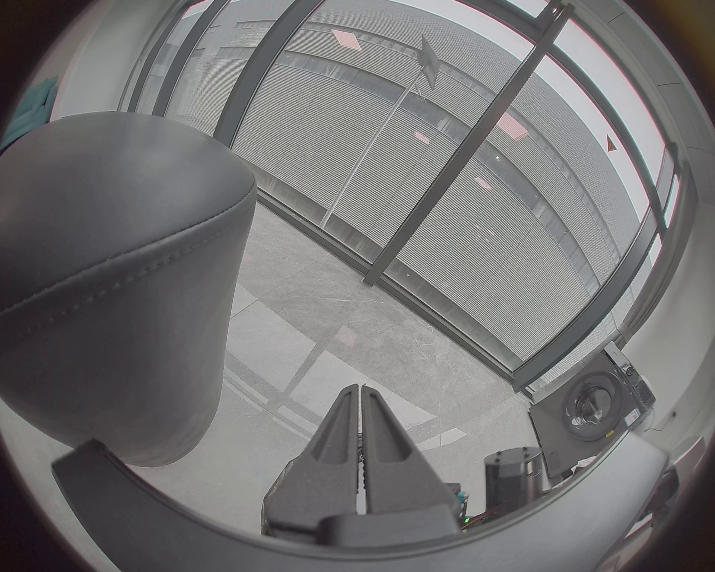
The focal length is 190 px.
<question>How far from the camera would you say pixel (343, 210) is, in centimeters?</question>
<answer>112.7</answer>
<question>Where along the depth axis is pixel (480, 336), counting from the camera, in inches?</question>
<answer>48.2</answer>
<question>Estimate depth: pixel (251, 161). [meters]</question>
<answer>1.129</answer>
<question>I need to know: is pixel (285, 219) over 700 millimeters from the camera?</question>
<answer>yes</answer>
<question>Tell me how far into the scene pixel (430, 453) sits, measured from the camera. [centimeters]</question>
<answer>48.5</answer>
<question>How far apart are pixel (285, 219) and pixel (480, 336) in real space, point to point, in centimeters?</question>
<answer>156.9</answer>
